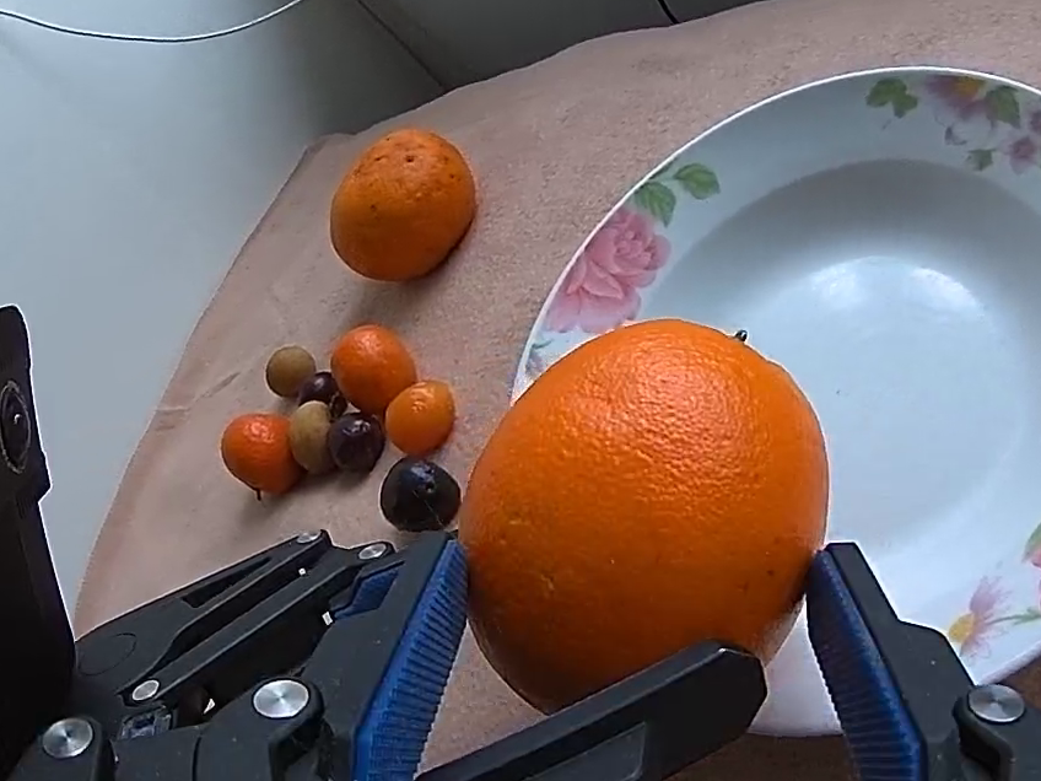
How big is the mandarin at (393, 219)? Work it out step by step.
True size ≈ 7.3 cm
Edges: (352, 271), (454, 144)
Apparent size = √((454 − 352)² + (271 − 144)²) = 163 px
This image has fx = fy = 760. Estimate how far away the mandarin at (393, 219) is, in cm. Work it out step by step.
Depth = focal length × true size ÷ apparent size = 760 × 7.3 ÷ 163 = 34.0 cm
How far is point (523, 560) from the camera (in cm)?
11.0
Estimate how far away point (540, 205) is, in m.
0.316
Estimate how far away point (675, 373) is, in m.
0.118
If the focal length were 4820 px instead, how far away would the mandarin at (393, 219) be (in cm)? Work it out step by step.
Depth = focal length × true size ÷ apparent size = 4820 × 7.3 ÷ 163 = 215.9 cm
